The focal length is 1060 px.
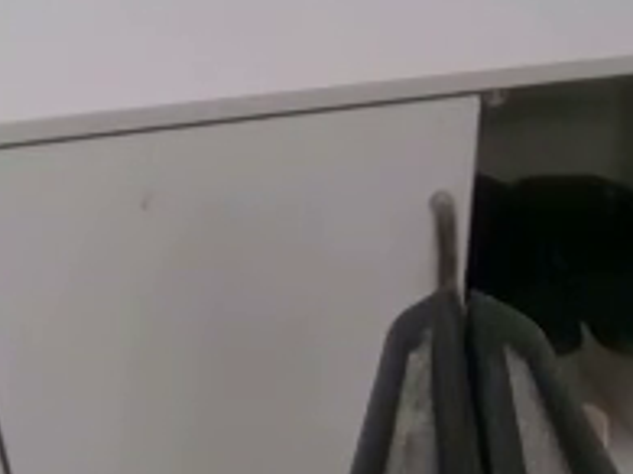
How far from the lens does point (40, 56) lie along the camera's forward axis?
1.467 ft

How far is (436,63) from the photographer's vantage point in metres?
0.445

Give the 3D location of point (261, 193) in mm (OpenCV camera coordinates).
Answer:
(-22, -17, 442)

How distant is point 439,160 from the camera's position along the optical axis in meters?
0.459

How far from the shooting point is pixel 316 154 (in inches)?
17.39

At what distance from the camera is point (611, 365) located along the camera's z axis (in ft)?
2.696

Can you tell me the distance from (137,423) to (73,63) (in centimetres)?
15.8

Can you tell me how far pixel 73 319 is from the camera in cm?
44.6

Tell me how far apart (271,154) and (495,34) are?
115mm

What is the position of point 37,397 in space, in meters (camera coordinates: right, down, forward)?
(-0.119, 0.069, 0.458)

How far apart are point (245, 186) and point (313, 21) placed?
0.298ft

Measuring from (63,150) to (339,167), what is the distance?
0.110 metres

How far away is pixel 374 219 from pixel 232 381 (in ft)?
0.326

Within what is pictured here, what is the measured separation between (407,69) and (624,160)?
399 millimetres

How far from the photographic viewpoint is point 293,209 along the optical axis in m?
0.450

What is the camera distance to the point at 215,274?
456 mm

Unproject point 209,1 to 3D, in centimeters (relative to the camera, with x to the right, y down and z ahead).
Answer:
(-4.8, -10.5, 50.3)

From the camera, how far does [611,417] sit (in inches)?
32.69
